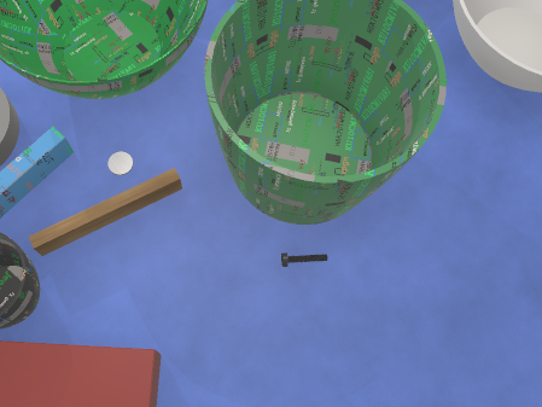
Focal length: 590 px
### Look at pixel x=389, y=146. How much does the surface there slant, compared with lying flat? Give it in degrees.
82°

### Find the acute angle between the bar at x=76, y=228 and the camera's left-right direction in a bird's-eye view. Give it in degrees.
29°

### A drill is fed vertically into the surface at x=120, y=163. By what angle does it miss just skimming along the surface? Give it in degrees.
90°

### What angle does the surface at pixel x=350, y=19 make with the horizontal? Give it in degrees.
85°

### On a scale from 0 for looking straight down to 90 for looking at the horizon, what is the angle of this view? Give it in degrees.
20°

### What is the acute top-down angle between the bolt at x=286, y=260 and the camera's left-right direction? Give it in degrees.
5°

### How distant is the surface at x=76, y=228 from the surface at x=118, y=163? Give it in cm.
7.3 cm

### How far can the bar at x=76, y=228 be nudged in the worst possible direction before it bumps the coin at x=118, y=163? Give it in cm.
2.4 cm

